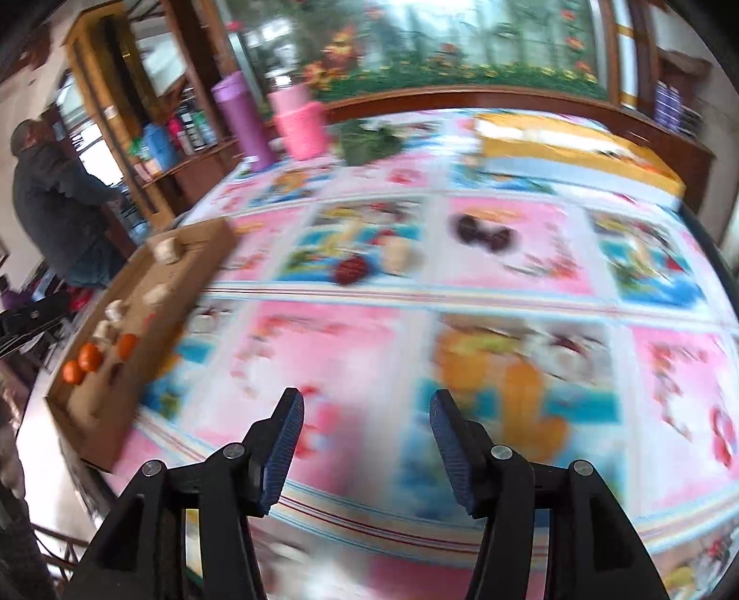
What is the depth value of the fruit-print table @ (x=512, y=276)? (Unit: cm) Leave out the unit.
19.7
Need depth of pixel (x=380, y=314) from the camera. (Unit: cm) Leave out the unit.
20.1
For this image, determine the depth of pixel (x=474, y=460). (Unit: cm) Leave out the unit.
7.0
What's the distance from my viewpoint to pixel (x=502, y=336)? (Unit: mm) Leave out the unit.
167
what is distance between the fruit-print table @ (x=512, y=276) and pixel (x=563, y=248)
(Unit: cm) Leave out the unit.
6.6
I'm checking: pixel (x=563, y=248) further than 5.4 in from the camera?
Yes
